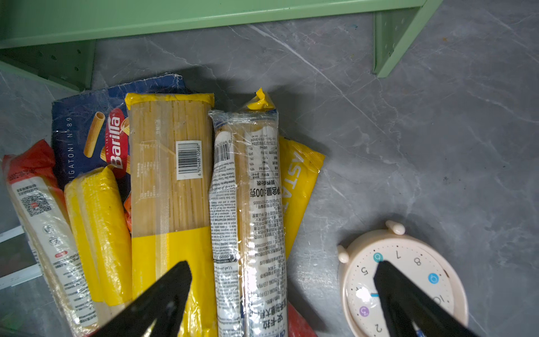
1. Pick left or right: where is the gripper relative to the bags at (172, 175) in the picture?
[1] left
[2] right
2
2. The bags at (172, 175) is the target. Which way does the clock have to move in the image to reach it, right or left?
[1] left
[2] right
1
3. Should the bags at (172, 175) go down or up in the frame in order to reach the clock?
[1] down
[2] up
1
